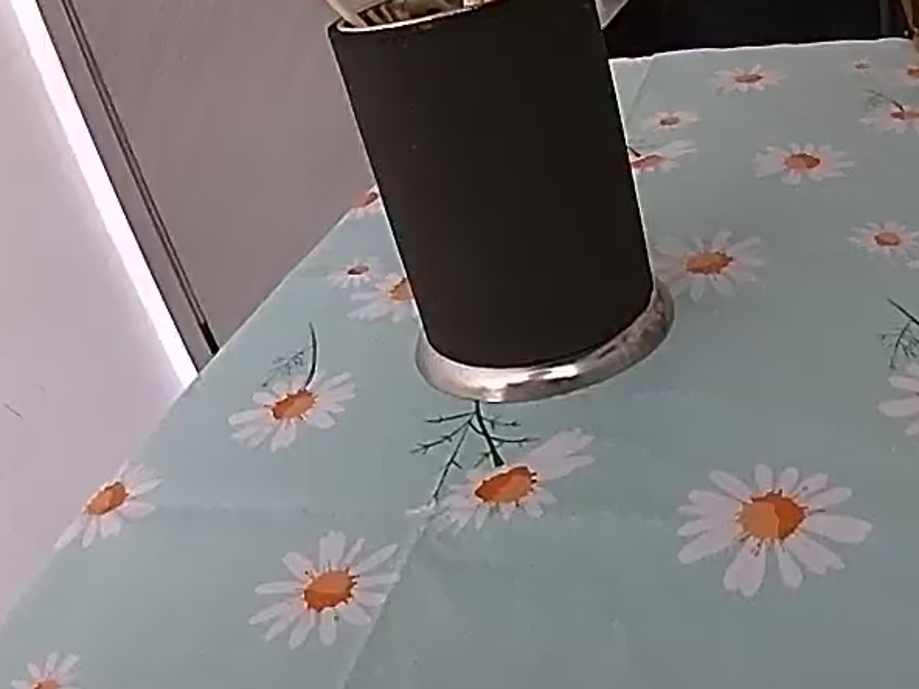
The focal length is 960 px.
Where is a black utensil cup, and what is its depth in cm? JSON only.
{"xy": [485, 114], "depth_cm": 33.3}
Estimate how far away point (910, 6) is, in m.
0.640
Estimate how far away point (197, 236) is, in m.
1.731
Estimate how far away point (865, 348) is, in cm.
36.4
